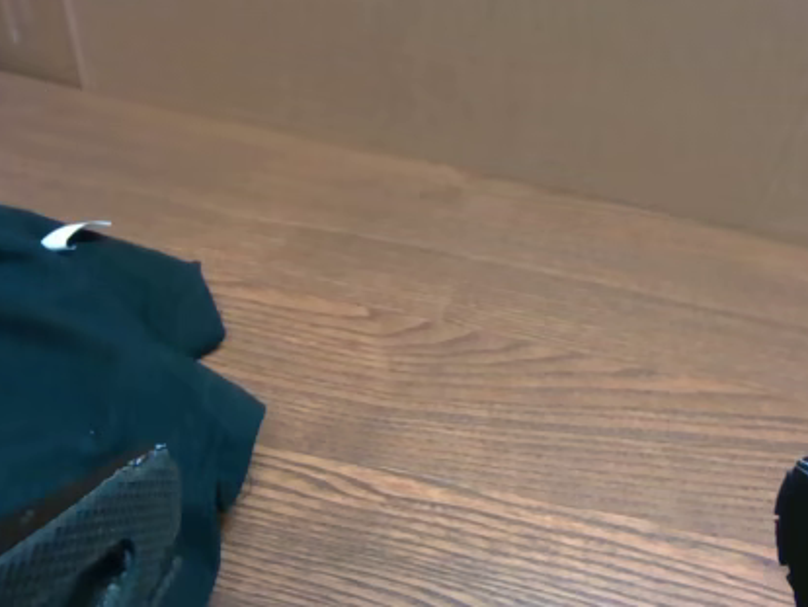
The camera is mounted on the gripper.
Along the approach axis only, how far from the fingertips to the black garment seen at (34, 373)? (in centimetres) about 12.7 cm
Which way should I jog the tool to line it up with the black garment seen at (34, 373), left or right? left
